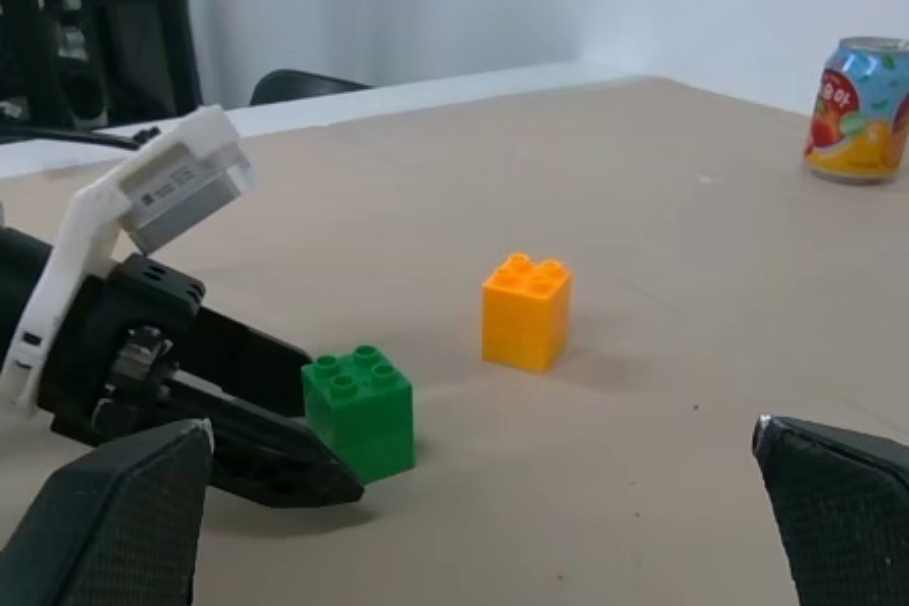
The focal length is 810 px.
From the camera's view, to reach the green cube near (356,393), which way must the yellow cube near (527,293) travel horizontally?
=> Left
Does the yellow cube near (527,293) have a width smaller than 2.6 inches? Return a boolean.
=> True
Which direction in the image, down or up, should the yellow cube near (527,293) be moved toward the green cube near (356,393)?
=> Down
